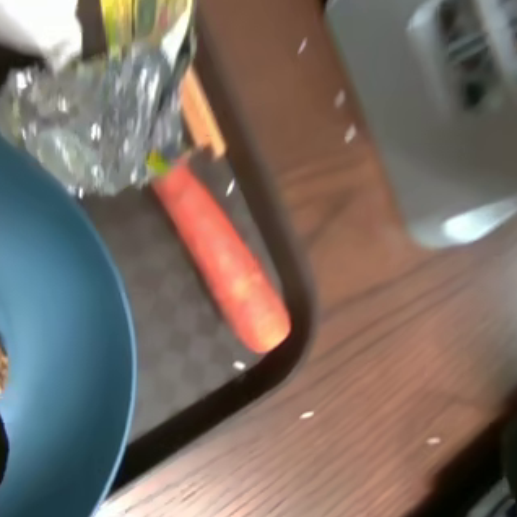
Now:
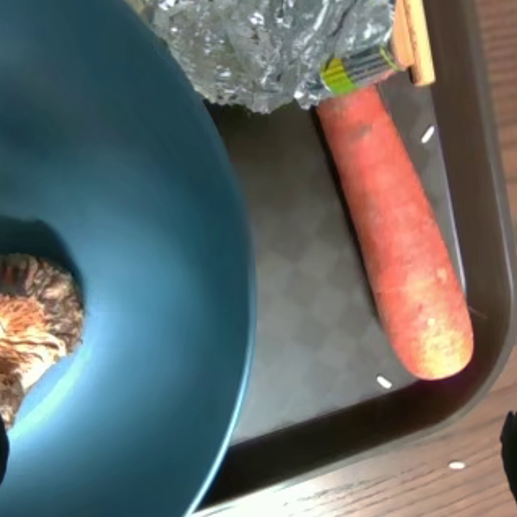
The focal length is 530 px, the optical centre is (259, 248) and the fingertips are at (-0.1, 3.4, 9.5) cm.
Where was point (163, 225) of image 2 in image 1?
[58, 280]
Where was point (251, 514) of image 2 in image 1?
[162, 485]
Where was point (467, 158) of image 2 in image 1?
[260, 199]
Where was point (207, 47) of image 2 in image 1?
[65, 157]
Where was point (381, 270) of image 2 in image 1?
[215, 284]
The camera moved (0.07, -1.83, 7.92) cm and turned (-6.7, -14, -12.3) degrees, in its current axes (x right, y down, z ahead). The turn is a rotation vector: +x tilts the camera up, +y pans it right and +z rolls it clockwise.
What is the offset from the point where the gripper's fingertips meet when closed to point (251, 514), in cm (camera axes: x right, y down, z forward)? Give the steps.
In image 1: (162, 485)
Lens distortion: small
Corrected for the turn = (162, 485) rotated by (6.7, 14, 12.3) degrees = (254, 399)
Disparity in y = 399 − 514 = -115 px
Pixels from centre = 399 − 248 = 151 px
Depth = (focal length × move down − pixels from centre × move ahead) / disparity = (530 × (-1.83) − 151 × 7.92) / (-115) = (-969.9 − 1195.92) / (-115) = -2165.82 / (-115) = 18.8 cm
Right of the camera = (x − centre x) × depth / focal length = (251 − 259) × 18.8 / 530 = -0.3 cm
Down from the camera = (y − centre y) × depth / focal length = (514 − 248) × 18.8 / 530 = 9.4 cm
From the fingertips = (right, down, depth) − fingertips = (-0.3, 9.4, 18.8) − (-0.1, 3.4, 9.5) = (-0.2, 6.0, 9.3) cm
Between the fingers? no
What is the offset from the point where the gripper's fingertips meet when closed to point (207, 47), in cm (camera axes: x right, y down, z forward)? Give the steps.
In image 1: (65, 157)
Lens distortion: small
Corrected for the turn = (65, 157) rotated by (6.7, 14, 12.3) degrees = (227, 73)
Disparity in y = 73 − 47 = 26 px
Pixels from centre = 73 − 248 = -175 px
Depth = (focal length × move down − pixels from centre × move ahead) / disparity = (530 × (-1.83) − (-175) × 7.92) / 26 = (-969.9 − (-1386)) / 26 = 416.1 / 26 = 16.0 cm
Right of the camera = (x − centre x) × depth / focal length = (207 − 259) × 16.0 / 530 = -1.6 cm
Down from the camera = (y − centre y) × depth / focal length = (47 − 248) × 16.0 / 530 = -6.1 cm
From the fingertips = (right, down, depth) − fingertips = (-1.6, -6.1, 16.0) − (-0.1, 3.4, 9.5) = (-1.5, -9.5, 6.5) cm
Between the fingers? no
